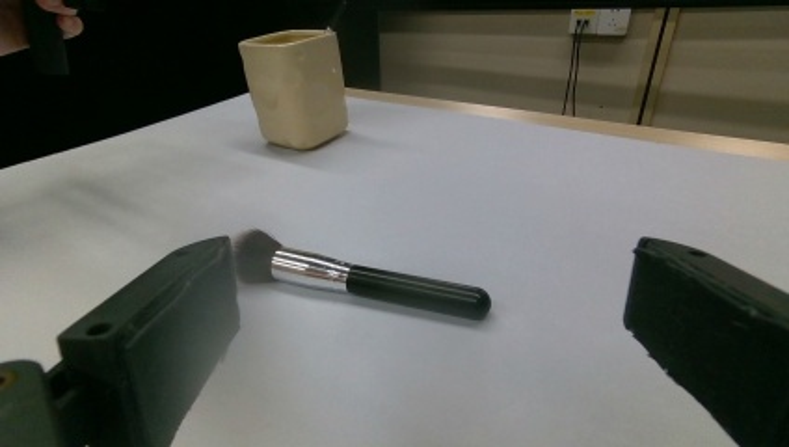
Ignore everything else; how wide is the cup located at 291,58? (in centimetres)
Something like 10.0 cm.
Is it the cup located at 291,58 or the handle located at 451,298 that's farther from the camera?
The cup is further.
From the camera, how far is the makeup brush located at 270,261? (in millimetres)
Its depth is about 247 mm.
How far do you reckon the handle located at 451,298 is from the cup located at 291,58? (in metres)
Roughly 0.285 m.
